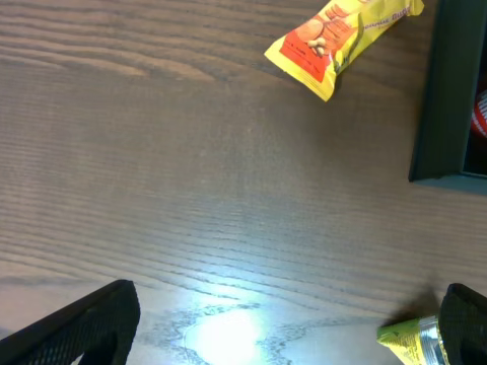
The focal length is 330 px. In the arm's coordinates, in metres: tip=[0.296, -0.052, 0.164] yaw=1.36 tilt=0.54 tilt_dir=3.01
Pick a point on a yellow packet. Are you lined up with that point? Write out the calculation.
Yellow packet: pixel (315, 52)
Spot straight below the gripper: (294, 241)
Offset right in the image ≈ 0.015 m
Offset up in the image ≈ 0.146 m
Image right, in the arm's axes = (cos(yaw), sin(yaw)) = (cos(1.36), sin(1.36)) = (0.209, 0.978)
Image up, in the arm's axes = (-sin(yaw), cos(yaw)) = (-0.978, 0.209)
Move = offset right * image right + offset up * image up = 0.015 * (0.209, 0.978) + 0.146 * (-0.978, 0.209) = (-0.140, 0.045) m
Target = tip + move = (0.296, -0.052) + (-0.140, 0.045) = (0.156, -0.007) m
Length of the move = sqrt((-0.140)^2 + 0.045^2) = 0.147 m
Lined up (within 0.02 m)? 0.147 >= 0.02, so no
